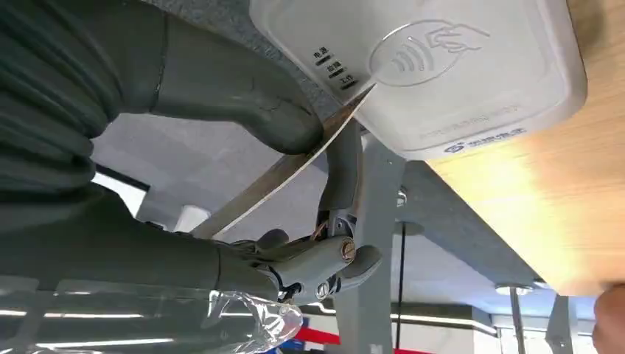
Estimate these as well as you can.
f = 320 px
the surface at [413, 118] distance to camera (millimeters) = 149
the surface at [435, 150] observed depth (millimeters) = 167
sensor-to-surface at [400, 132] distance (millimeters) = 159
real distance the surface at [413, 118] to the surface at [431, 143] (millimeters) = 22
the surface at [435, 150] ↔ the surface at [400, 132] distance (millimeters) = 24
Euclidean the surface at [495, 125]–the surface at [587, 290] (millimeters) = 446
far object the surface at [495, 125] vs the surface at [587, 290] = surface at [587, 290]
